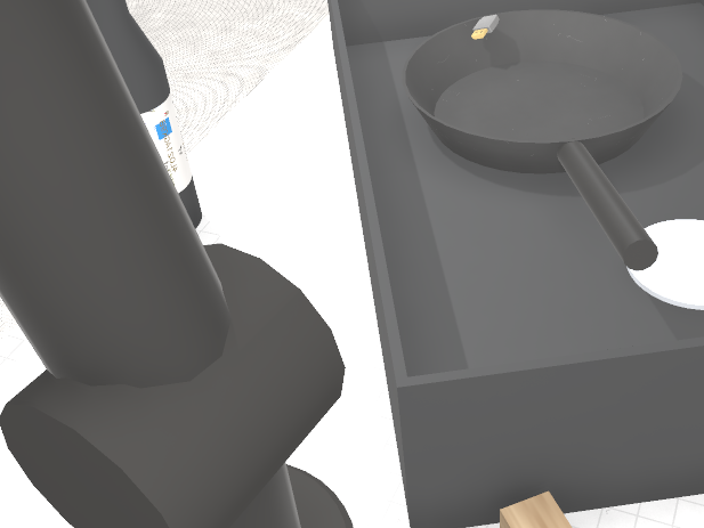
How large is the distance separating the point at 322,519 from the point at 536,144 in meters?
0.358

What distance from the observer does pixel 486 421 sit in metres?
0.436

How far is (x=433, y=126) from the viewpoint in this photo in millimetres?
756

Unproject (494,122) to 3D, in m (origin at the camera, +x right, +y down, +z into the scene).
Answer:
(0.127, -0.126, 0.798)

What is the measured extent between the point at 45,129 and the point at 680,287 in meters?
0.462

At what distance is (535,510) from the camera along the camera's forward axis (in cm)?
46.3

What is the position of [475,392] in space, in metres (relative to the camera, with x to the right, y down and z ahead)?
(0.058, 0.061, 0.423)

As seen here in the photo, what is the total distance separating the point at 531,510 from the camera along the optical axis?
0.463m

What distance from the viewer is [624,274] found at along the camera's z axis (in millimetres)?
633

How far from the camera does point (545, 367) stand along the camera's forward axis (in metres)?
0.416

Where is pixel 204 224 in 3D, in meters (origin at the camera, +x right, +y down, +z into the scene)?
(-0.119, -0.032, 0.734)

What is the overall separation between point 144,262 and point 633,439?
27.4 cm

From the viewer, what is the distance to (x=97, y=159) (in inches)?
11.70

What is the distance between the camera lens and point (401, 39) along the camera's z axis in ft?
3.113

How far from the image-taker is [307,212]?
732mm
